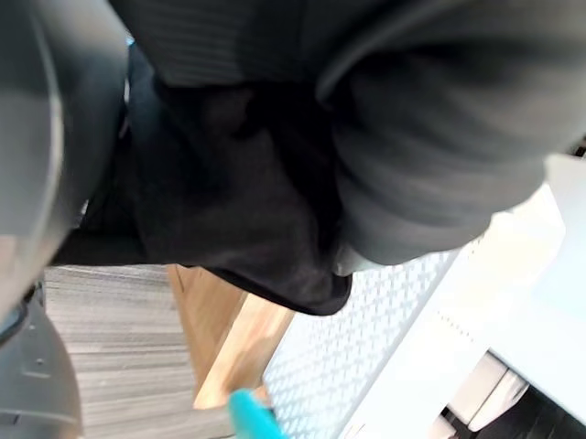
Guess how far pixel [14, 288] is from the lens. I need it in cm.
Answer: It's 9.5 cm away.
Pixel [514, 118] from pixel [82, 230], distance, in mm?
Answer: Estimated: 142 mm.
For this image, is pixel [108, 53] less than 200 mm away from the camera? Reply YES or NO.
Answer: YES.
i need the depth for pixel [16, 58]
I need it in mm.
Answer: Close to 70 mm.
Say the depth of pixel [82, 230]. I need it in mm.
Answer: Depth: 111 mm.
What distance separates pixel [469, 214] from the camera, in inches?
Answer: I'd estimate 2.7 in.
